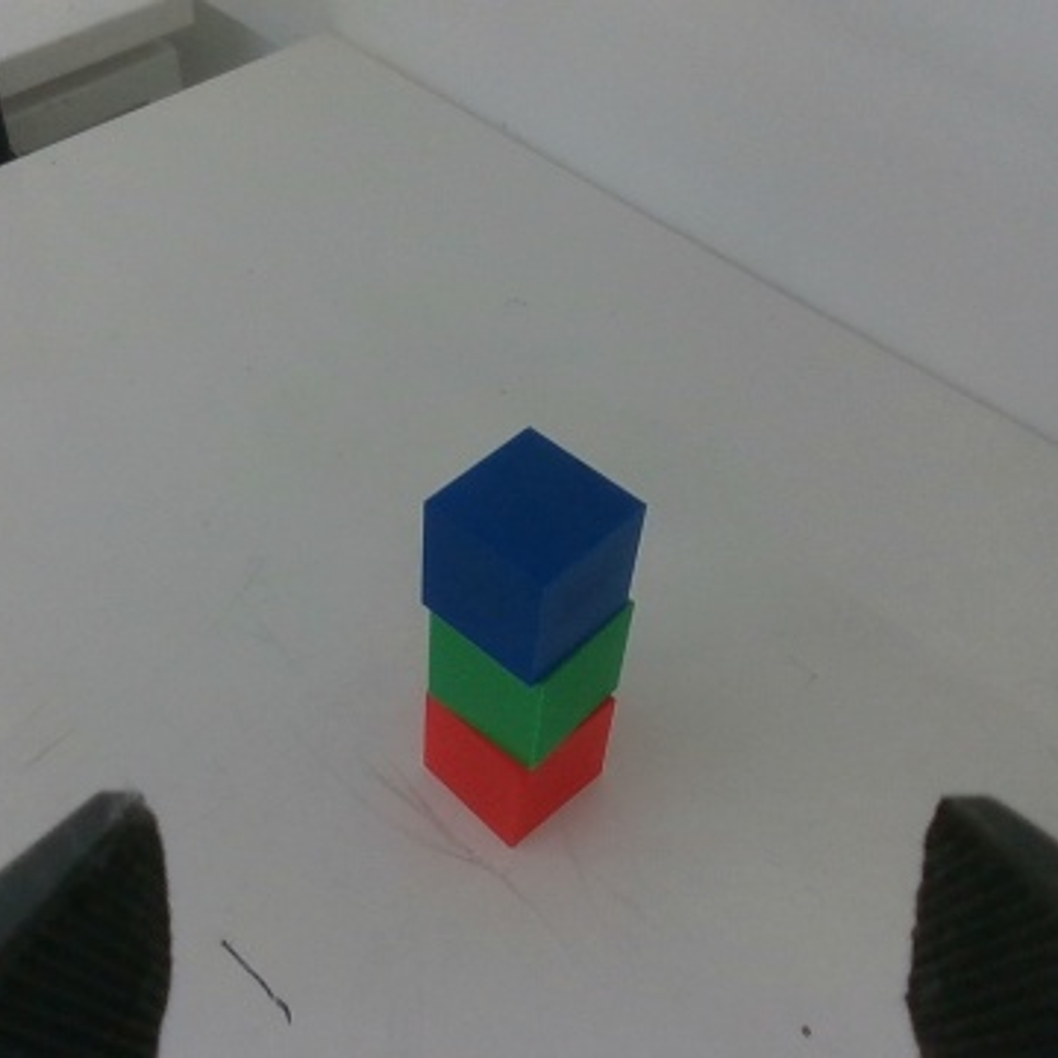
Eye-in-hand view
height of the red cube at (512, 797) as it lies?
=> As it sits, the red cube at (512, 797) is 4.9 cm tall.
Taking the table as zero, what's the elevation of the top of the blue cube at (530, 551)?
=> The top of the blue cube at (530, 551) is 15.6 cm above the table.
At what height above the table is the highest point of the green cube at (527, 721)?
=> Measured up from the table, the highest point of the green cube at (527, 721) is at 10.0 cm.
